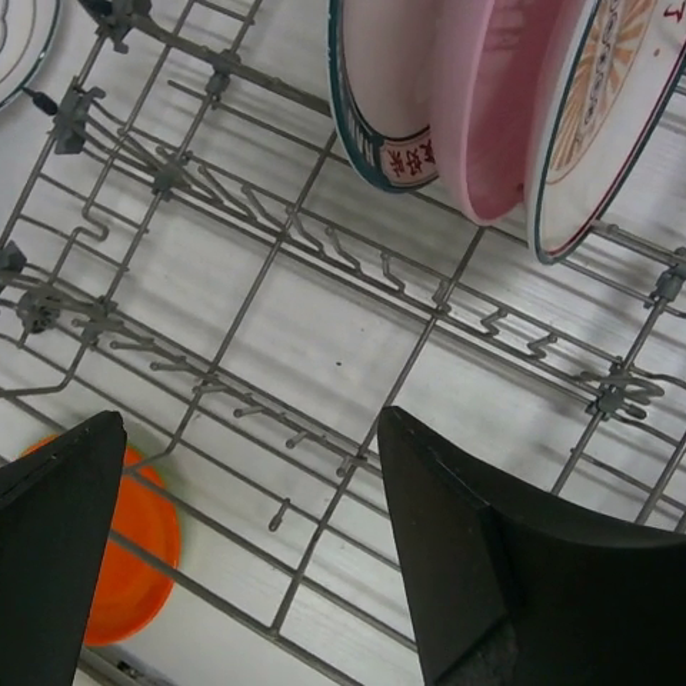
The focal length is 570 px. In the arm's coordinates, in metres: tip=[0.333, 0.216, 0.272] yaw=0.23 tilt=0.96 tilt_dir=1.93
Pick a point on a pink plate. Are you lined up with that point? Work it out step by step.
Pink plate: at (490, 42)
Going straight down, the gripper lands at: (330, 401)
Offset right in the picture ≈ 0.073 m
Offset up in the picture ≈ 0.122 m
Picture right, in the arm's axes = (cos(yaw), sin(yaw)) = (cos(0.23), sin(0.23)) = (0.974, 0.228)
Picture up, in the arm's axes = (-sin(yaw), cos(yaw)) = (-0.228, 0.974)
Move = offset right × picture right + offset up × picture up = 0.073 × (0.974, 0.228) + 0.122 × (-0.228, 0.974) = (0.043, 0.135) m
Goal = tip + move = (0.333, 0.216) + (0.043, 0.135) = (0.376, 0.351) m
Length of the move = √(0.043² + 0.135²) = 0.142 m
Lined up (within 0.02 m)? 0.142 ≥ 0.02, so no
